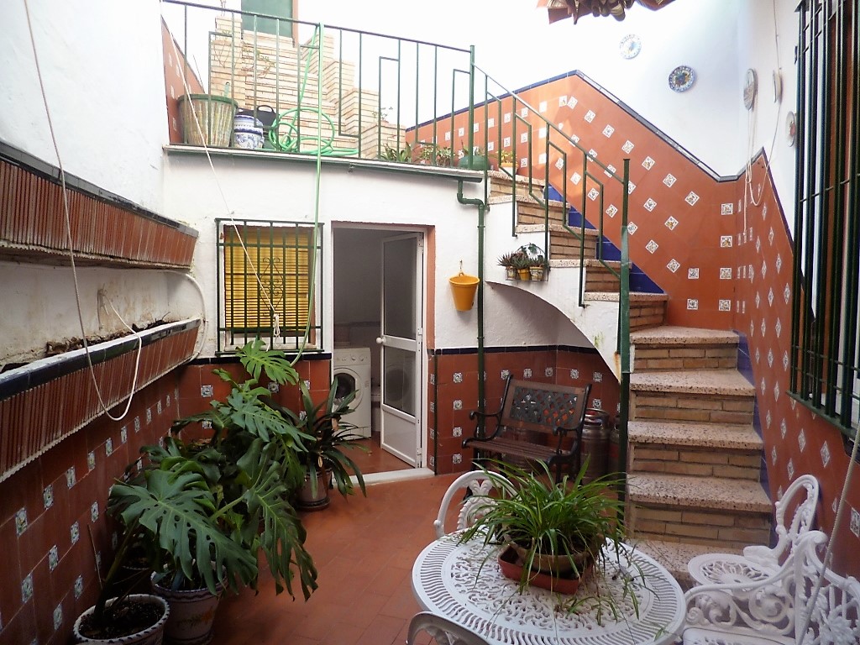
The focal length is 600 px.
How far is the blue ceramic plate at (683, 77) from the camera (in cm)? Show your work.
Edge pixels: (667, 79), (696, 79)
Real span ≈ 18.9 cm
Span in pixels = 696 − 667 = 29 px
Distance = focal length × real span / span in pixels = 600 × 18.9 / 29 = 391.0 cm
